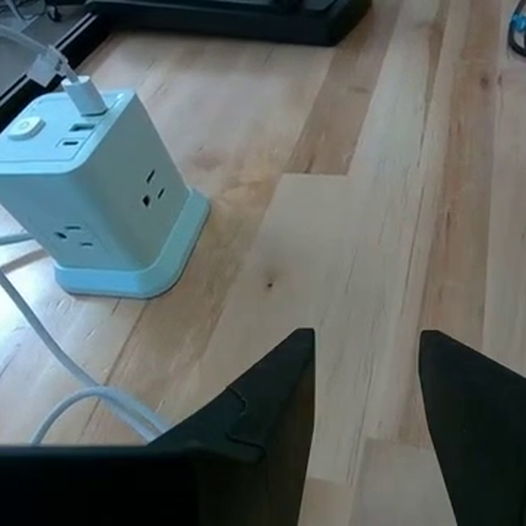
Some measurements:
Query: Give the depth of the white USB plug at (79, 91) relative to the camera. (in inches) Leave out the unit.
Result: 8.8
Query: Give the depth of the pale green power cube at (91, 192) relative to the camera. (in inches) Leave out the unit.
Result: 8.6
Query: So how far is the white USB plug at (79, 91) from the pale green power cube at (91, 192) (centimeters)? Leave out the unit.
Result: 4.9
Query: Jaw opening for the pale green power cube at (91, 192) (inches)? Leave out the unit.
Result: 3.3
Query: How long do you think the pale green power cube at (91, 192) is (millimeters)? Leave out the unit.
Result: 118
